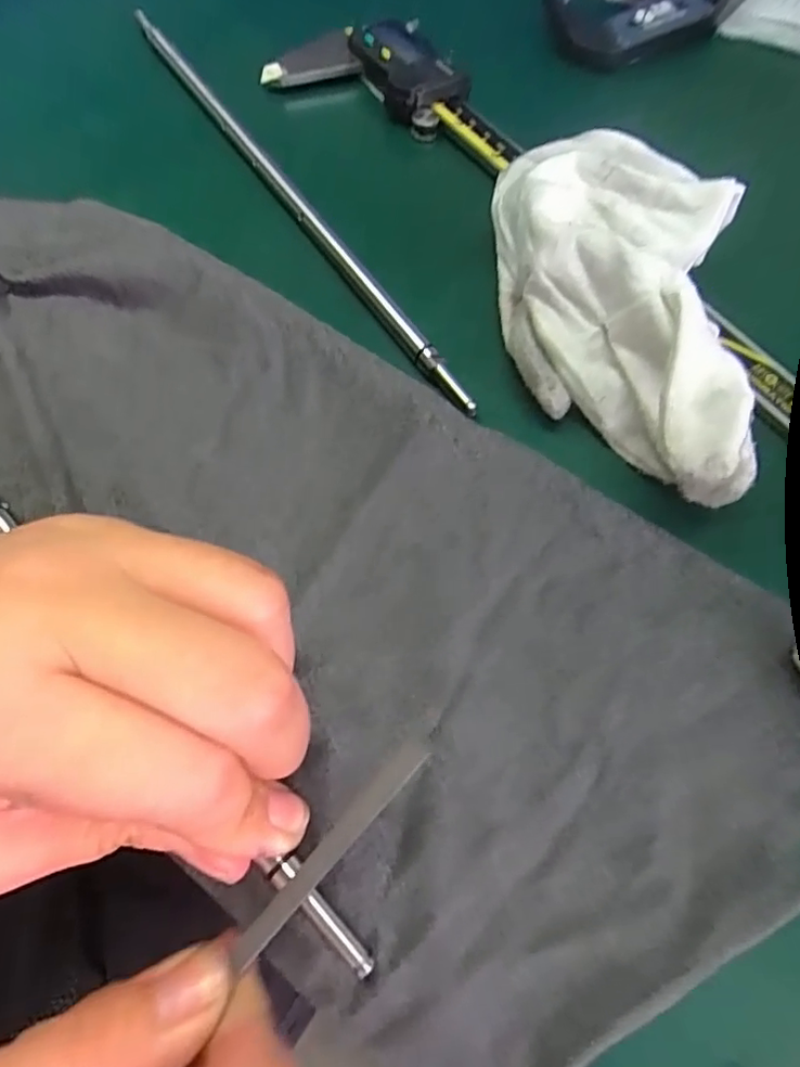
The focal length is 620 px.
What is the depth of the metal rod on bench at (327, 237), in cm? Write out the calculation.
Endpoints: (135, 15), (475, 416)
True size ≈ 20.3 cm
Apparent size = √((475 − 135)² + (416 − 15)²) = 526 px
Depth = focal length × true size / apparent size = 620 × 20.3 / 526 = 23.9 cm
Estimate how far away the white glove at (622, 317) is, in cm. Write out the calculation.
Endpoints: (620, 131), (634, 467)
True size ≈ 10.3 cm
Apparent size = √((634 − 620)² + (467 − 131)²) = 336 px
Depth = focal length × true size / apparent size = 620 × 10.3 / 336 = 19.0 cm
